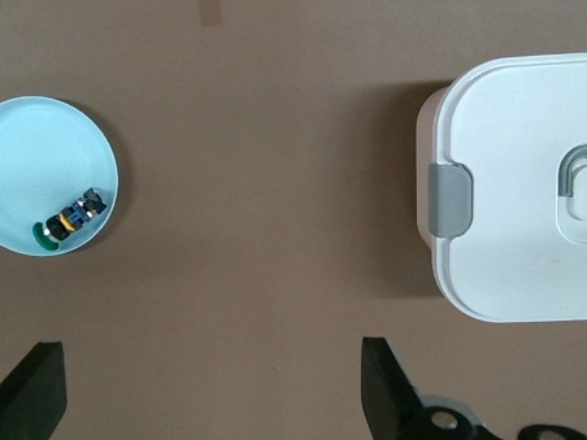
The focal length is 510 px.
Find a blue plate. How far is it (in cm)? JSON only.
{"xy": [12, 158], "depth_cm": 58.4}
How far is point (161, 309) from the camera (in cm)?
61.0
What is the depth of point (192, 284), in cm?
60.5
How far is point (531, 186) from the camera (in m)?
0.429
